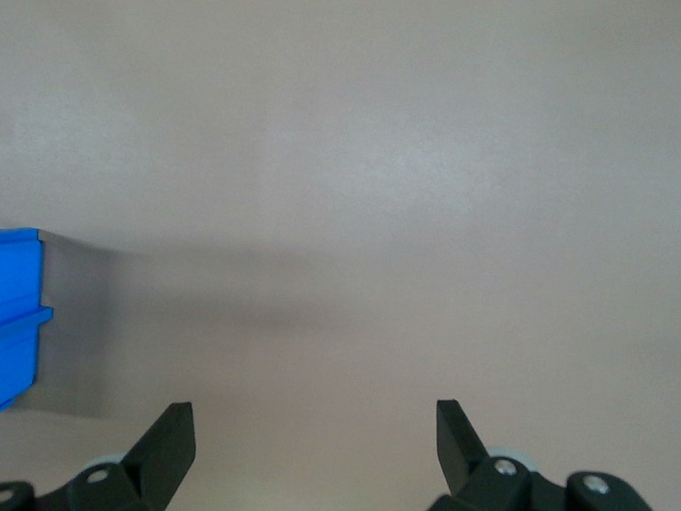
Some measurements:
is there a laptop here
No.
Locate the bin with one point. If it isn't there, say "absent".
(21, 313)
